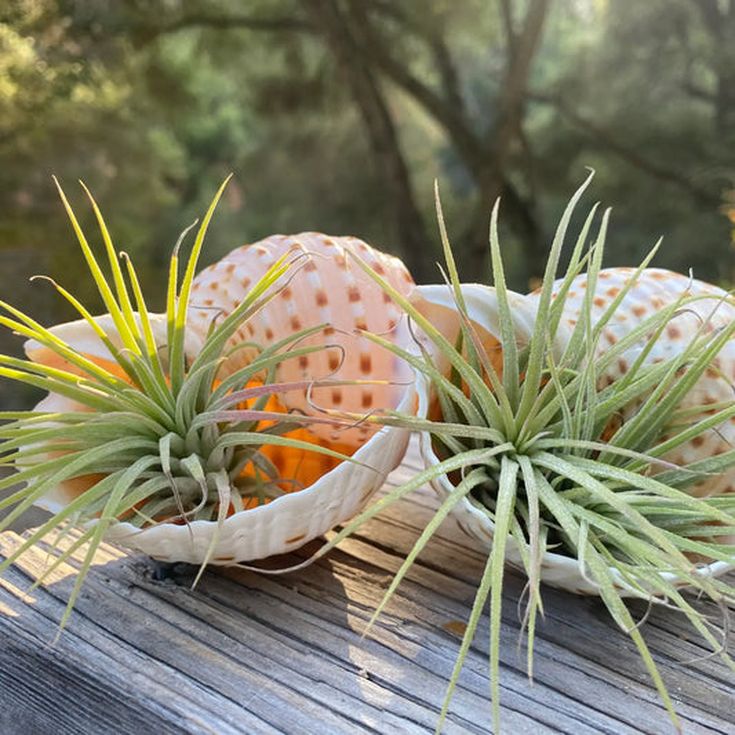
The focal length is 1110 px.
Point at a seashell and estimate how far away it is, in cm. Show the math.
Location: (272, 324)
Edge pixels: (148, 553), (390, 258)
Size in the image = √((390 − 148)² + (553 − 258)²) = 382 px
True size ≈ 9.8 cm
Depth = focal length × true size / size in the image = 1110 × 9.8 / 382 = 28.5 cm
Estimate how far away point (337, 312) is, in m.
0.286
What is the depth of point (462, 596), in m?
0.267
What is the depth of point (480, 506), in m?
0.243
